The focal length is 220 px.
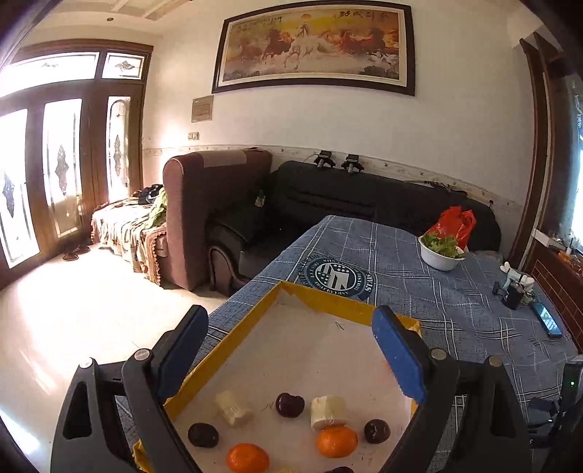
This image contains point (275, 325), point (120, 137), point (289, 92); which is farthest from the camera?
point (120, 137)

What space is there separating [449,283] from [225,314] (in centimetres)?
49.4

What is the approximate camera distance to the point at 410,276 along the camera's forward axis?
17.70 inches

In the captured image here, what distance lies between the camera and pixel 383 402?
19.7 centimetres

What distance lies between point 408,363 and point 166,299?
1585 millimetres

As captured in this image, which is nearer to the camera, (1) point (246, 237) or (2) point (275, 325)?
(2) point (275, 325)

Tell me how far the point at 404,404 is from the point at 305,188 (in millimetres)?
1518

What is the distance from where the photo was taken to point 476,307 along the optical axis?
0.330 m

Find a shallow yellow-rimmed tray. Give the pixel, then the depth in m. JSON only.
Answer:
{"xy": [321, 297], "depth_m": 0.331}

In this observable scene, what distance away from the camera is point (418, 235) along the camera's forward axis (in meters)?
1.347

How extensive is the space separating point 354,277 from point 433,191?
1373 millimetres

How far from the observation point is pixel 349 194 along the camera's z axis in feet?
4.899

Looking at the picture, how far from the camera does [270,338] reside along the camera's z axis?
0.279 m

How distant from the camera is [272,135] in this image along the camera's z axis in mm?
1802

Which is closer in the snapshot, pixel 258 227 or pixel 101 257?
pixel 258 227

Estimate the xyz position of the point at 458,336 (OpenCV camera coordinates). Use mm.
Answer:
(290, 159, 285)

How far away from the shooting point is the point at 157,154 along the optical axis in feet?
7.838

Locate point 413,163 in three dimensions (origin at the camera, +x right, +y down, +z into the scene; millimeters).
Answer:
(939, -624, 1460)
